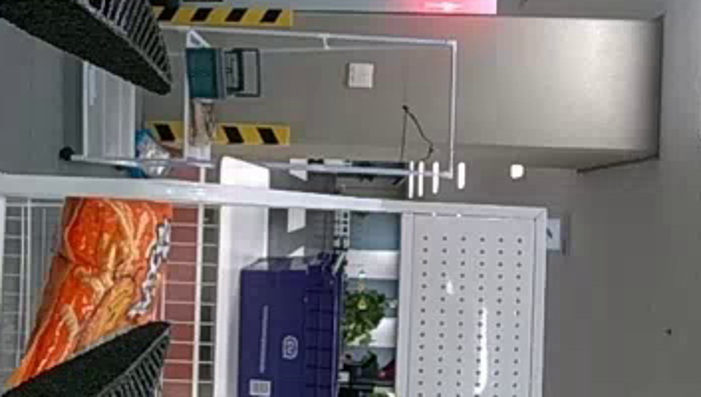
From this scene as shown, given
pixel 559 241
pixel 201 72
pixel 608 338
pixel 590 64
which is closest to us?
pixel 201 72

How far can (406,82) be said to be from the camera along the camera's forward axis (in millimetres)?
2288

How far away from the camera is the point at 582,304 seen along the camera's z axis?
9.412ft

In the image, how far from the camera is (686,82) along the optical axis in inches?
80.72

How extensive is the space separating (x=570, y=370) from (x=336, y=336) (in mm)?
2354

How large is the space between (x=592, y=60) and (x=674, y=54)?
0.362 m

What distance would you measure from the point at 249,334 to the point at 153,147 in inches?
50.75

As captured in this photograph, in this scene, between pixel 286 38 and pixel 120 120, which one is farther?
pixel 286 38

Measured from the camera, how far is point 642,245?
2.302 m

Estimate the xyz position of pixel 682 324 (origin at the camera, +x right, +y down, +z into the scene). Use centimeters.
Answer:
(153.9, 58.6, 198.1)

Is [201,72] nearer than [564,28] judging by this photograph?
Yes

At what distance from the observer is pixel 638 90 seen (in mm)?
2222

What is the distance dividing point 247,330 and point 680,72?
2.310 m

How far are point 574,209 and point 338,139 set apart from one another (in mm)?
1841

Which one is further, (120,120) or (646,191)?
(646,191)

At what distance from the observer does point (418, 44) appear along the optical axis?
2.094m

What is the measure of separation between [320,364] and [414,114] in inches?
55.15

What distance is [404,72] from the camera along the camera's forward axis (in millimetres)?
2290

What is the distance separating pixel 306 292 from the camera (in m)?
1.409

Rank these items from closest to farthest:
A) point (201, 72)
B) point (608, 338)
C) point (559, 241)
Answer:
point (201, 72) → point (608, 338) → point (559, 241)

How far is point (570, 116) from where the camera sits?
2.233 metres

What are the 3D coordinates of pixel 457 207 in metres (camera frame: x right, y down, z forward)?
(0.141, 0.012, 0.566)

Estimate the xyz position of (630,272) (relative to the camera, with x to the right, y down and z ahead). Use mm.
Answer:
(1562, 416, 2389)
